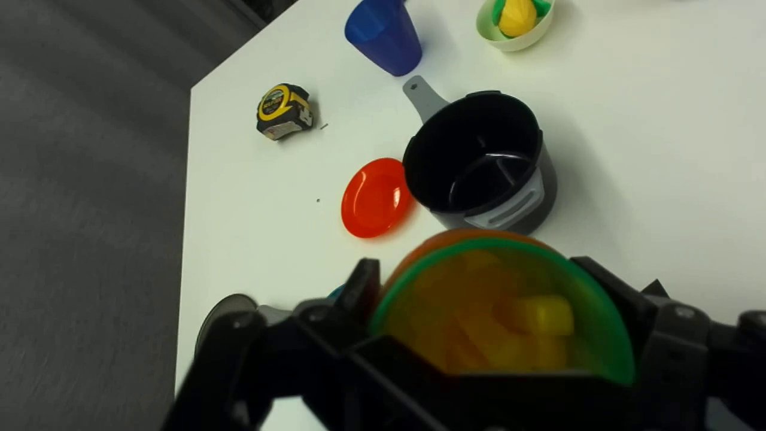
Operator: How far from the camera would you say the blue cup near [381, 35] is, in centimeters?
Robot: Roughly 50.1 cm from the viewpoint.
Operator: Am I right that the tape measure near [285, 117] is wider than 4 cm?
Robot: Yes.
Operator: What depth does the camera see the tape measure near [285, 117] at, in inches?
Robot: 24.0 in.
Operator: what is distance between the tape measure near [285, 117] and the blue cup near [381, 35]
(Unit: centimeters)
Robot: Somewhere around 18.6 cm.
